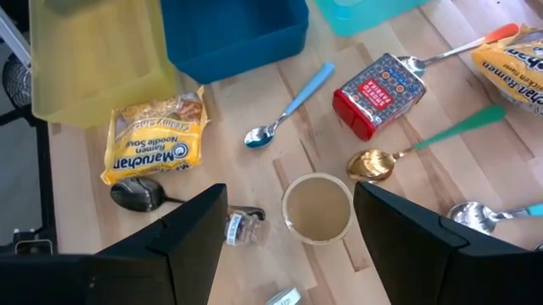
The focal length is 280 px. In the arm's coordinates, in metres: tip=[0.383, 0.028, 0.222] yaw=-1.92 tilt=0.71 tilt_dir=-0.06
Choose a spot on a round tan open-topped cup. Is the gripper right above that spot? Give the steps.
Round tan open-topped cup: at (316, 207)
Going straight down, the gripper lands at: (319, 219)
Offset right in the image ≈ -0.002 m
Offset up in the image ≈ 0.009 m
Image right, in the arm's axes = (cos(yaw), sin(yaw)) = (cos(-1.92), sin(-1.92)) = (-0.342, -0.940)
Image up, in the arm's axes = (-sin(yaw), cos(yaw)) = (0.940, -0.342)
Move = offset right × image right + offset up × image up = -0.002 × (-0.342, -0.940) + 0.009 × (0.940, -0.342) = (0.009, -0.001) m
Target = tip + move = (0.383, 0.028) + (0.009, -0.001) = (0.392, 0.027) m
Distance to move = √(0.009² + (-0.001)²) = 0.009 m
Lined up (within 0.02 m)? 0.009 < 0.02, so yes
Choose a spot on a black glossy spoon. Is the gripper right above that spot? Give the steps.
Black glossy spoon: at (139, 194)
Going straight down, the gripper lands at: (319, 219)
Offset right in the image ≈ -0.228 m
Offset up in the image ≈ 0.037 m
Image right, in the arm's axes = (cos(yaw), sin(yaw)) = (cos(-1.92), sin(-1.92)) = (-0.342, -0.940)
Image up, in the arm's axes = (-sin(yaw), cos(yaw)) = (0.940, -0.342)
Move = offset right × image right + offset up × image up = -0.228 × (-0.342, -0.940) + 0.037 × (0.940, -0.342) = (0.113, 0.202) m
Target = tip + move = (0.383, 0.028) + (0.113, 0.202) = (0.496, 0.230) m
Distance to move = √(0.113² + 0.202²) = 0.231 m
Lined up (within 0.02 m)? 0.231 ≥ 0.02, so no
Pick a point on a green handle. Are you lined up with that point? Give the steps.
Green handle: at (425, 143)
Going straight down, the gripper lands at: (319, 219)
Offset right in the image ≈ 0.121 m
Offset up in the image ≈ 0.094 m
Image right, in the arm's axes = (cos(yaw), sin(yaw)) = (cos(-1.92), sin(-1.92)) = (-0.342, -0.940)
Image up, in the arm's axes = (-sin(yaw), cos(yaw)) = (0.940, -0.342)
Move = offset right × image right + offset up × image up = 0.121 × (-0.342, -0.940) + 0.094 × (0.940, -0.342) = (0.047, -0.146) m
Target = tip + move = (0.383, 0.028) + (0.047, -0.146) = (0.430, -0.118) m
Distance to move = √(0.047² + (-0.146)²) = 0.153 m
Lined up (within 0.02 m)? 0.153 ≥ 0.02, so no
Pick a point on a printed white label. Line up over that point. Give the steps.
Printed white label: at (233, 229)
Going straight down, the gripper lands at: (319, 219)
Offset right in the image ≈ -0.097 m
Offset up in the image ≈ -0.005 m
Image right, in the arm's axes = (cos(yaw), sin(yaw)) = (cos(-1.92), sin(-1.92)) = (-0.342, -0.940)
Image up, in the arm's axes = (-sin(yaw), cos(yaw)) = (0.940, -0.342)
Move = offset right × image right + offset up × image up = -0.097 × (-0.342, -0.940) + (-0.005) × (0.940, -0.342) = (0.028, 0.093) m
Target = tip + move = (0.383, 0.028) + (0.028, 0.093) = (0.411, 0.121) m
Distance to move = √(0.028² + 0.093²) = 0.097 m
Lined up already (within 0.02 m)? 0.097 ≥ 0.02, so no
